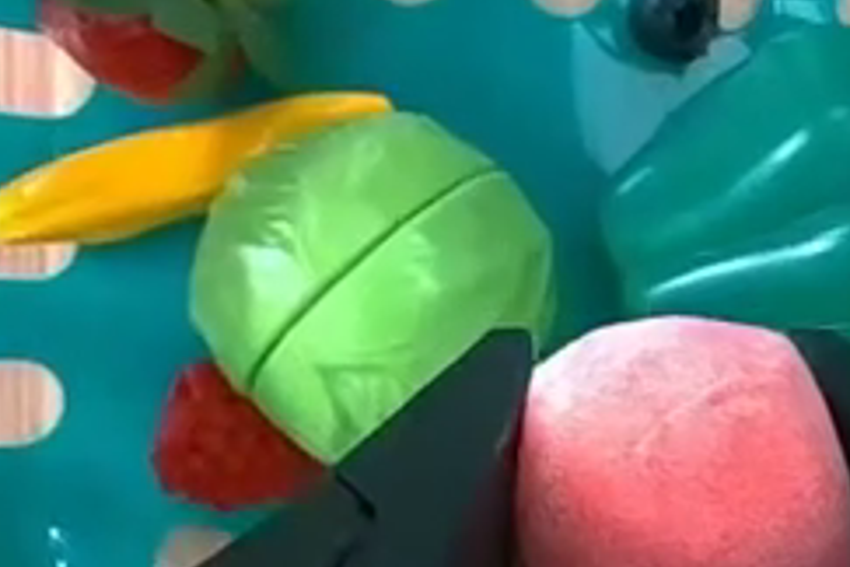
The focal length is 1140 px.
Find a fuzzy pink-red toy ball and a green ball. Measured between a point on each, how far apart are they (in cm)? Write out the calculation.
Fuzzy pink-red toy ball: pixel (687, 491), depth: about 7.9 cm
Green ball: pixel (376, 246), depth: about 14.7 cm
Difference across the image: about 3.6 cm
Depth difference = 14.7 - 7.9 = 6.8 cm
Straight-line distance = sqrt(difference across the image^2 + depth difference^2) = sqrt(3.6^2 + 6.8^2) = 7.7 cm
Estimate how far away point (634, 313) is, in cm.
16.0
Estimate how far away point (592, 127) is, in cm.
18.6
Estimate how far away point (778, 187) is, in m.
0.148
